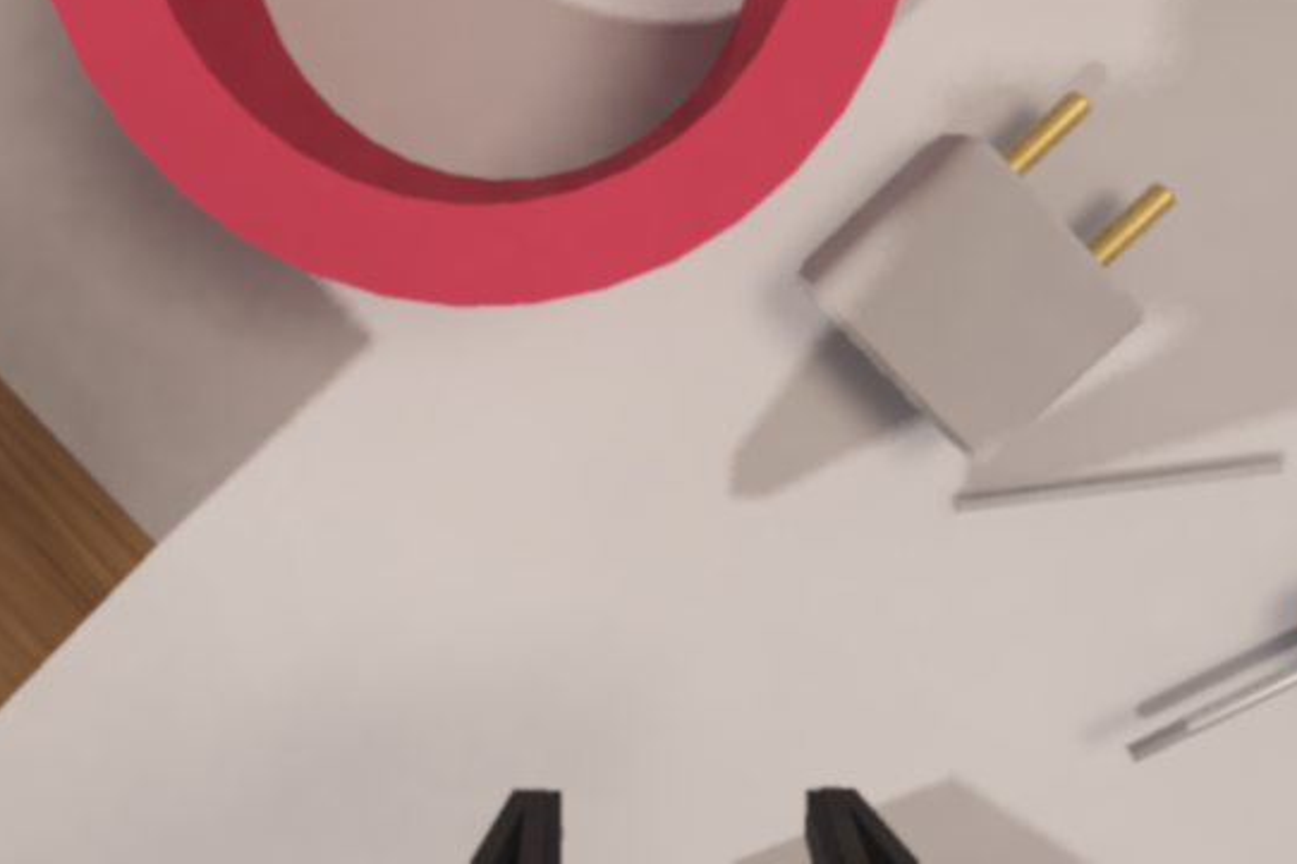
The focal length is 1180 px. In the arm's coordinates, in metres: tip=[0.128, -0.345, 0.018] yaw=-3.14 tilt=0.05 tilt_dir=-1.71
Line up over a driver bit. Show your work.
Driver bit: at (1118, 484)
Spot straight below the gripper: (653, 600)
Gap right in the image ≈ 0.074 m
Gap up in the image ≈ 0.020 m
Image right, in the arm's axes = (cos(yaw), sin(yaw)) = (cos(-3.14), sin(-3.14)) = (-1.000, -0.002)
Image up, in the arm's axes = (-sin(yaw), cos(yaw)) = (0.002, -1.000)
Move = gap right × image right + gap up × image up = 0.074 × (-1.000, -0.002) + 0.020 × (0.002, -1.000) = (-0.074, -0.020) m
Target = tip + move = (0.128, -0.345) + (-0.074, -0.020) = (0.054, -0.365) m
Distance to move = √((-0.074)² + (-0.020)²) = 0.077 m
Already lined up (within 0.02 m)? 0.077 ≥ 0.02, so no
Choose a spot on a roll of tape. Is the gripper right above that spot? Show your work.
Roll of tape: at (326, 192)
Spot straight below the gripper: (653, 600)
Gap right in the image ≈ -0.041 m
Gap up in the image ≈ 0.071 m
Image right, in the arm's axes = (cos(yaw), sin(yaw)) = (cos(-3.14), sin(-3.14)) = (-1.000, -0.002)
Image up, in the arm's axes = (-sin(yaw), cos(yaw)) = (0.002, -1.000)
Move = gap right × image right + gap up × image up = -0.041 × (-1.000, -0.002) + 0.071 × (0.002, -1.000) = (0.041, -0.071) m
Target = tip + move = (0.128, -0.345) + (0.041, -0.071) = (0.169, -0.416) m
Distance to move = √(0.041² + (-0.071)²) = 0.082 m
Lined up (within 0.02 m)? 0.082 ≥ 0.02, so no
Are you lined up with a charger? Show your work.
Charger: at (979, 283)
Spot straight below the gripper: (653, 600)
Gap right in the image ≈ 0.045 m
Gap up in the image ≈ 0.055 m
Image right, in the arm's axes = (cos(yaw), sin(yaw)) = (cos(-3.14), sin(-3.14)) = (-1.000, -0.002)
Image up, in the arm's axes = (-sin(yaw), cos(yaw)) = (0.002, -1.000)
Move = gap right × image right + gap up × image up = 0.045 × (-1.000, -0.002) + 0.055 × (0.002, -1.000) = (-0.045, -0.055) m
Target = tip + move = (0.128, -0.345) + (-0.045, -0.055) = (0.083, -0.400) m
Distance to move = √((-0.045)² + (-0.055)²) = 0.071 m
Lined up (within 0.02 m)? 0.071 ≥ 0.02, so no
